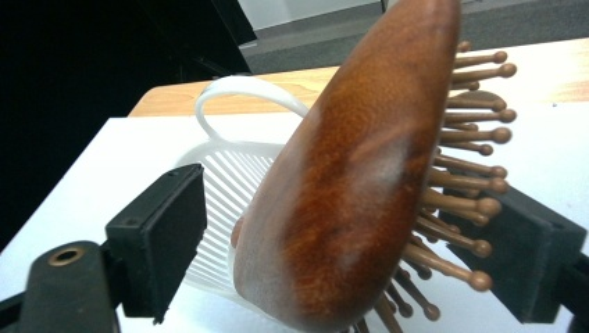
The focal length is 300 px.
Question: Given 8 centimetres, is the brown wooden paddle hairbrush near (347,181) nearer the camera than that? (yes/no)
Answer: yes

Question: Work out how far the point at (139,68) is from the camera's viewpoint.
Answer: I'd estimate 127.5 centimetres.

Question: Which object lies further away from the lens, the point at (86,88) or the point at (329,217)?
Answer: the point at (86,88)

